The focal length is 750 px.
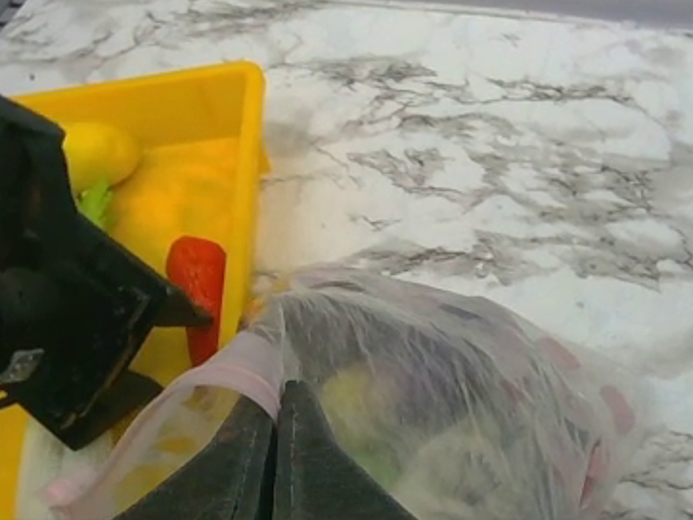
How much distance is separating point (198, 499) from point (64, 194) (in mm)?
235

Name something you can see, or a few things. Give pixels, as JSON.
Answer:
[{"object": "pink zipper", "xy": [242, 368]}, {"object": "zip-top bag", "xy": [462, 394]}]

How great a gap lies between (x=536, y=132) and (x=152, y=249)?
28.3 cm

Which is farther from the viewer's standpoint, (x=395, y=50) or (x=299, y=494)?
(x=395, y=50)

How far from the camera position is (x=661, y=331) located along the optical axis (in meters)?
0.436

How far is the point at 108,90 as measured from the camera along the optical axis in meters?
0.550

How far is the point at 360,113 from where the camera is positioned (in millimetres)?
579

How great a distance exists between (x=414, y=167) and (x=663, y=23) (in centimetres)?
22.3

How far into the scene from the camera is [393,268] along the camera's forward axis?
490mm

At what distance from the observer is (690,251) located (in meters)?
0.463

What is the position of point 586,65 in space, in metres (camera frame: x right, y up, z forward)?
(0.176, 0.142, 0.568)

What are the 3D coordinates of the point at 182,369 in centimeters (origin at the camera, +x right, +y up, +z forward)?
(-10.4, -7.0, 47.0)

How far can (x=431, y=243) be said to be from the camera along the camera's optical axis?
0.498 metres

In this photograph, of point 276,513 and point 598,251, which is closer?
point 276,513

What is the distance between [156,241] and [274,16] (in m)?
0.251

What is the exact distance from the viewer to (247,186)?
1.548 feet

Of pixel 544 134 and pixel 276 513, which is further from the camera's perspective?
pixel 544 134

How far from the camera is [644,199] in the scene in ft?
1.613
